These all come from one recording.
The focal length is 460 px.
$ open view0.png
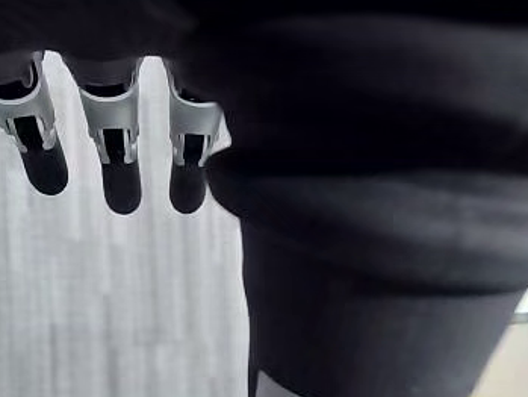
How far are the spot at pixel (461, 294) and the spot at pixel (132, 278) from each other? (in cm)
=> 79.1 centimetres
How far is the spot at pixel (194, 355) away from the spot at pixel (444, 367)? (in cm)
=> 88.0 centimetres
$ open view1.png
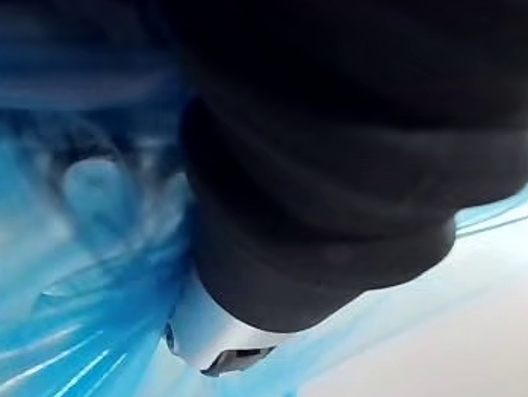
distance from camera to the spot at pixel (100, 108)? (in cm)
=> 13.1 centimetres
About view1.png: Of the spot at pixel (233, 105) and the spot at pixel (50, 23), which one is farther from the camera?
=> the spot at pixel (50, 23)
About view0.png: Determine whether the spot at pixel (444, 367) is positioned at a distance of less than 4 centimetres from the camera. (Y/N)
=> N
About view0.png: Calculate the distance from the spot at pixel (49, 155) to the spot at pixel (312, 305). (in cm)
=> 13.3 centimetres
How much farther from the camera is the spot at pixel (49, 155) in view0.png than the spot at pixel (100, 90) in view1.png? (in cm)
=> 3.4 centimetres
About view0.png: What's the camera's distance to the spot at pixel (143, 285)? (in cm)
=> 81.5 centimetres
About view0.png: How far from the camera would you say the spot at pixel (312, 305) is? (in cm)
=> 6.3 centimetres
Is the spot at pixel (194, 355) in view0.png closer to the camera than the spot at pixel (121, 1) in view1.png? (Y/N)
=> N
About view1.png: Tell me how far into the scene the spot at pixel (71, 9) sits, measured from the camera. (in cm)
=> 11.4 centimetres
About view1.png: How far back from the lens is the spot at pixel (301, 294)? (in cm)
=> 10.6 centimetres
